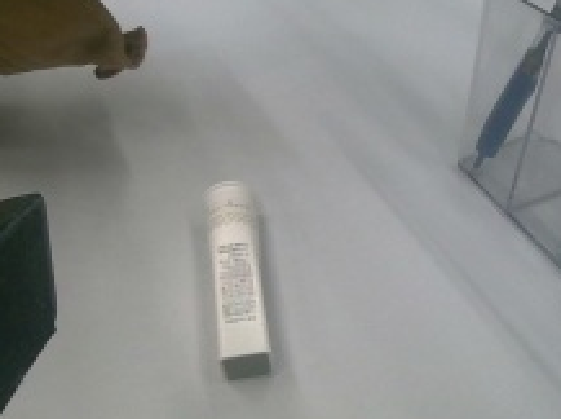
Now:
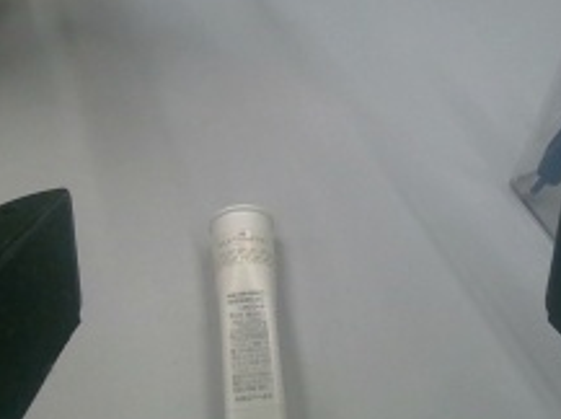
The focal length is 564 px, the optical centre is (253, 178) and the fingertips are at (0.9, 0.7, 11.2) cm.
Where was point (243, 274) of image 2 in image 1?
[231, 231]
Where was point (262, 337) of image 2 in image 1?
[247, 276]
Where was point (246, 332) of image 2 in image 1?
[234, 273]
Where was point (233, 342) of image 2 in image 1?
[223, 281]
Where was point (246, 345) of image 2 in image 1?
[234, 282]
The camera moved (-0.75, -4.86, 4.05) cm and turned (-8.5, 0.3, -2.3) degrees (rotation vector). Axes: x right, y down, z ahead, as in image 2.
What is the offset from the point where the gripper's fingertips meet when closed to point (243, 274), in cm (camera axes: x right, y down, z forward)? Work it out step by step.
In image 1: (231, 231)
Lens distortion: small
Without the rotation = (231, 231) rotated by (8.5, -0.3, 2.3) degrees = (228, 146)
Disparity in y = 146 - 274 = -128 px
Pixels from centre = 146 - 178 = -32 px
Depth = (focal length * move down - pixels from centre * move ahead) / disparity = (564 * (-4.86) - (-32) * 4.05) / (-128) = (-2741.04 - (-129.6)) / (-128) = -2611.44 / (-128) = 20.4 cm
Right of the camera = (x - centre x) * depth / focal length = (243 - 253) * 20.4 / 564 = -0.4 cm
Down from the camera = (y - centre y) * depth / focal length = (274 - 178) * 20.4 / 564 = 3.5 cm
Offset = (right, down, depth) - fingertips = (-0.4, 3.5, 20.4) - (0.9, 0.7, 11.2) = (-1.3, 2.8, 9.2) cm
Between the fingers? no
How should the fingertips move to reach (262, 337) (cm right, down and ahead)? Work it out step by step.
In image 1: (247, 276)
Lens distortion: small
Without the rotation = (247, 276) rotated by (8.5, -0.3, 2.3) degrees = (242, 191)
Disparity in y = 191 - 337 = -146 px
Pixels from centre = 191 - 178 = 13 px
Depth = (focal length * move down - pixels from centre * move ahead) / disparity = (564 * (-4.86) - 13 * 4.05) / (-146) = (-2741.04 - 52.65) / (-146) = -2793.69 / (-146) = 19.1 cm
Right of the camera = (x - centre x) * depth / focal length = (262 - 253) * 19.1 / 564 = 0.3 cm
Down from the camera = (y - centre y) * depth / focal length = (337 - 178) * 19.1 / 564 = 5.4 cm
Offset = (right, down, depth) - fingertips = (0.3, 5.4, 19.1) - (0.9, 0.7, 11.2) = (-0.6, 4.7, 7.9) cm
Between the fingers? no
